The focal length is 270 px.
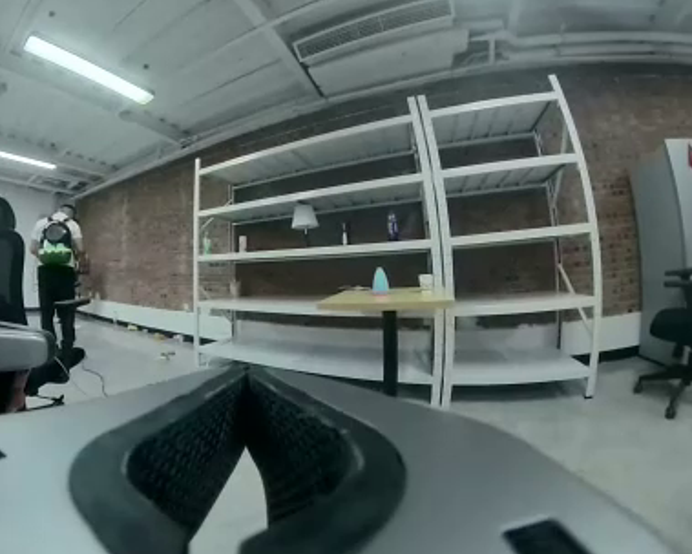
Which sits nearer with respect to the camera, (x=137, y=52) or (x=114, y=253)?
(x=137, y=52)

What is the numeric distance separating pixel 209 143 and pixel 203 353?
247.1cm

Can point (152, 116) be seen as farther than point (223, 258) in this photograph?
Yes

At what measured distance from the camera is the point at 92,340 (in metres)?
2.499

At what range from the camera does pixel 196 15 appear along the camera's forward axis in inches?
50.59

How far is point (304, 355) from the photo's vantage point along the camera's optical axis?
2.241m

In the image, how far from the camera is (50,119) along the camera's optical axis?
1699 mm

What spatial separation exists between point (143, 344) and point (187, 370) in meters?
1.095

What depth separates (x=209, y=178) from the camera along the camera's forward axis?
2863mm

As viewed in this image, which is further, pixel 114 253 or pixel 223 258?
pixel 114 253

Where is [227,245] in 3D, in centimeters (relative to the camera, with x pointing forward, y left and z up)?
(279.0, 127.1, 32.0)

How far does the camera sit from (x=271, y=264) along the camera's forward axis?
8.923ft

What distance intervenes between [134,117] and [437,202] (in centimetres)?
319.1

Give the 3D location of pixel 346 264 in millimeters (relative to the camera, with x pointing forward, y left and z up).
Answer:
(2537, -3, 112)

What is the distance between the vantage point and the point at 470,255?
2.292 metres

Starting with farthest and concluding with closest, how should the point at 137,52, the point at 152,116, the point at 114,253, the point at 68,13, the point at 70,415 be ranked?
the point at 114,253 → the point at 152,116 → the point at 137,52 → the point at 68,13 → the point at 70,415

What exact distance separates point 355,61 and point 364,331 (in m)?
2.296

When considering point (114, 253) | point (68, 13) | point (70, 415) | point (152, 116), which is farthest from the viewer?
point (114, 253)

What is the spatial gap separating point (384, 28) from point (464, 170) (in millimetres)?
1208

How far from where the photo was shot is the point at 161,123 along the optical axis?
2.536 meters

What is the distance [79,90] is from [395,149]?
315.0cm

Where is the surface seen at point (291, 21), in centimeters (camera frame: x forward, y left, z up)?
(163.3, 28.2, 202.2)

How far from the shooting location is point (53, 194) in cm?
331.0
